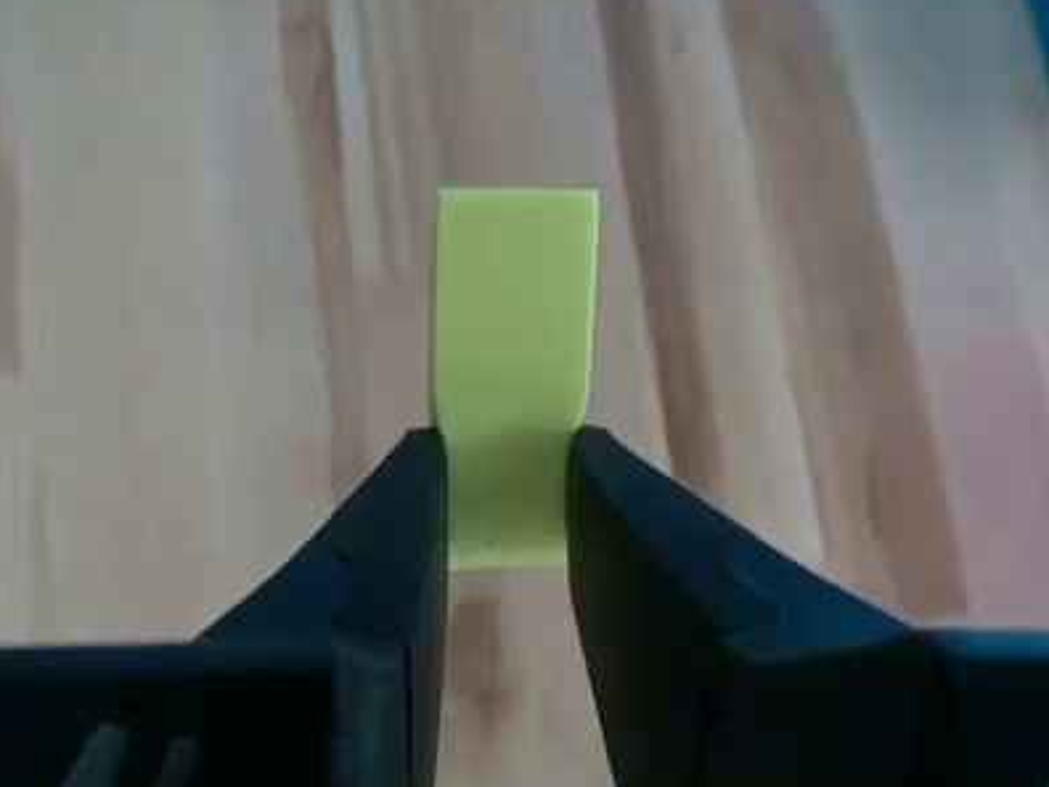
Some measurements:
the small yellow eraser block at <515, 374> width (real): 17 mm
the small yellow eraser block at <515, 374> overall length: 43 mm
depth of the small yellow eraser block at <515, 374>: 95 mm
